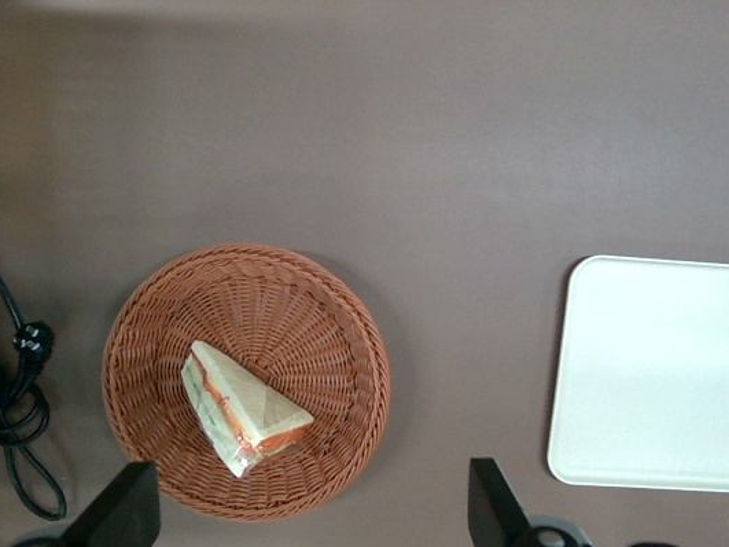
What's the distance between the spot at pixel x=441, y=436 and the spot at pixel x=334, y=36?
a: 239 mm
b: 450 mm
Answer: b
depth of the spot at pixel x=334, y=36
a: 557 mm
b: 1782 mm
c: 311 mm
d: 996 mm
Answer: a
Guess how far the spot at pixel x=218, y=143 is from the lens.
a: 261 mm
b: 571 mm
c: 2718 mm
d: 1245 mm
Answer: b
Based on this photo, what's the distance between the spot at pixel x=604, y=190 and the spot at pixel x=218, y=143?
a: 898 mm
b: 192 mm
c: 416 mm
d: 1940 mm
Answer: c
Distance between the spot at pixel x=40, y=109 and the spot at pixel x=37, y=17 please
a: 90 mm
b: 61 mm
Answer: a
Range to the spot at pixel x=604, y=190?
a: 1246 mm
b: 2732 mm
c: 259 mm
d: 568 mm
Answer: d
